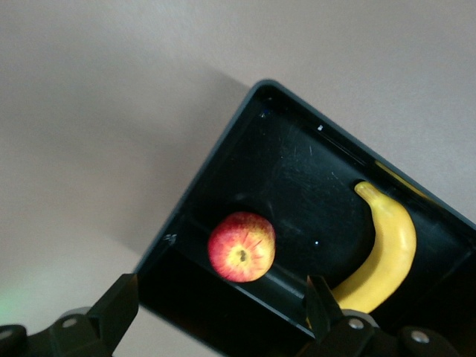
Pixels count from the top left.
With zero at the image's left edge, would a horizontal ruler reading at the apple exceed one at the banana?
A) yes
B) no
Answer: B
In the camera view, does sliding the apple away from the banana mean moving it right or left?
A) left
B) right
Answer: A
